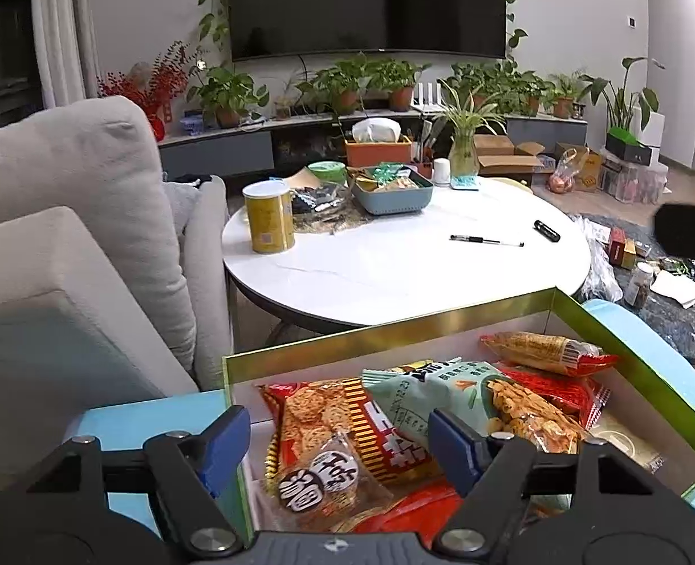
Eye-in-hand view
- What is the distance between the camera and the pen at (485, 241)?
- 78.3 centimetres
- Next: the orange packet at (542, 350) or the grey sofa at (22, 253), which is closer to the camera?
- the grey sofa
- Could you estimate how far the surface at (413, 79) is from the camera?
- 215.9 centimetres
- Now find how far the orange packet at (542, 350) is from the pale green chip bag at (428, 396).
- 12.3 centimetres
